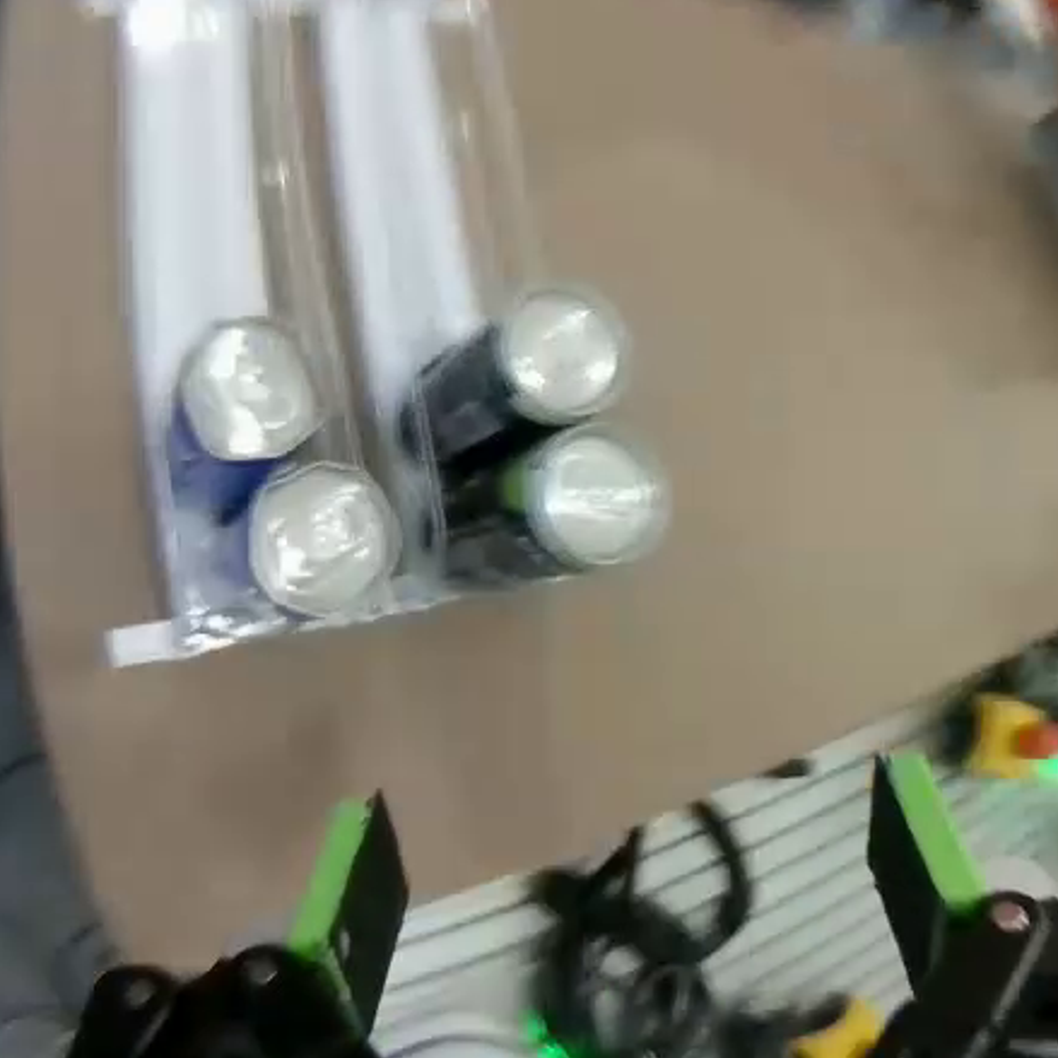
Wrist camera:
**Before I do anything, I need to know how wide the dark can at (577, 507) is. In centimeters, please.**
5cm

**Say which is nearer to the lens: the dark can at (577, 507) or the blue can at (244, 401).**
the blue can

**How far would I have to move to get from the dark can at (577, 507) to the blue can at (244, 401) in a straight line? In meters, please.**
0.13m

